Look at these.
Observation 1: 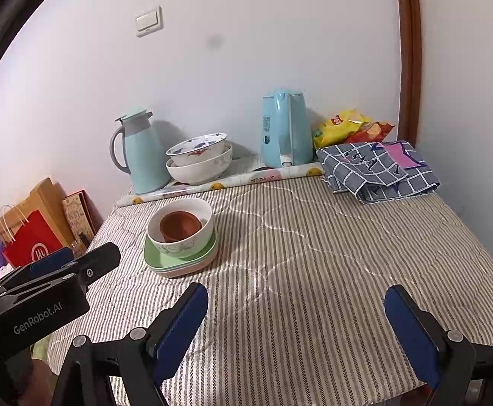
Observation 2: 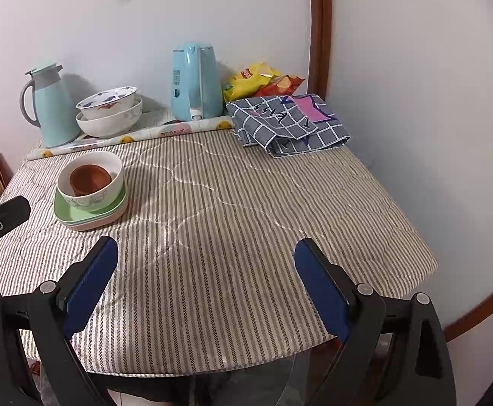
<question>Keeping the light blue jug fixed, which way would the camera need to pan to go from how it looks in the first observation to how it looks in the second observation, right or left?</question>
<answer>Right.</answer>
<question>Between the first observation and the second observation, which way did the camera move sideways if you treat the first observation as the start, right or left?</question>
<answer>Right.</answer>
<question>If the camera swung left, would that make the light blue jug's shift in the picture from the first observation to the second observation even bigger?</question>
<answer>No.</answer>
